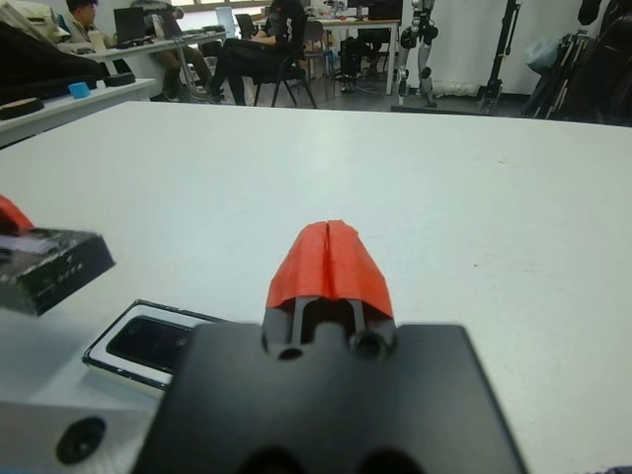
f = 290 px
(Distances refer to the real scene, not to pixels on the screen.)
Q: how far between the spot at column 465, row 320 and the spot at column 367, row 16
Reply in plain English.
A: Between the spot at column 465, row 320 and the spot at column 367, row 16, the distance is 161 inches.
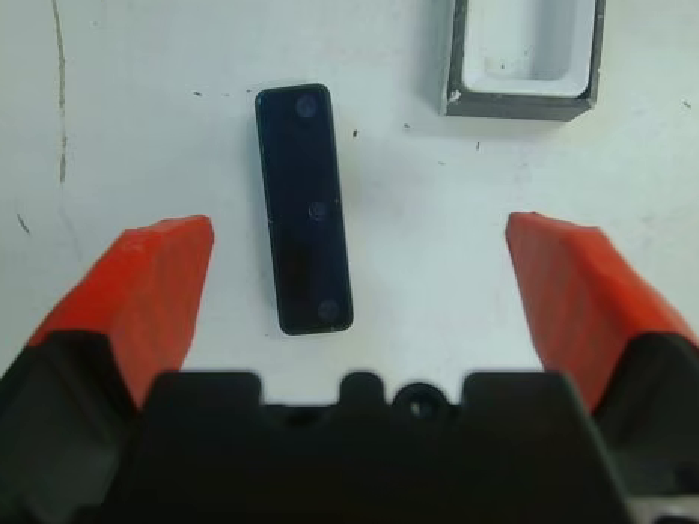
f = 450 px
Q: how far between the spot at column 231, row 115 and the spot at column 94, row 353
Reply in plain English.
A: Between the spot at column 231, row 115 and the spot at column 94, row 353, the distance is 5 inches.
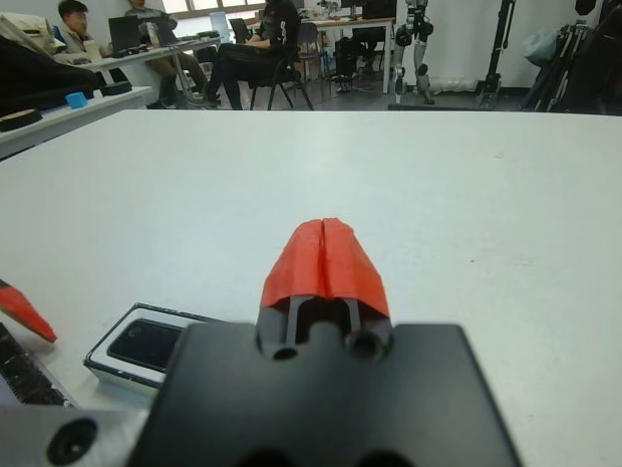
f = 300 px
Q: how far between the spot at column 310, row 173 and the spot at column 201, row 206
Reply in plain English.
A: Between the spot at column 310, row 173 and the spot at column 201, row 206, the distance is 6 inches.
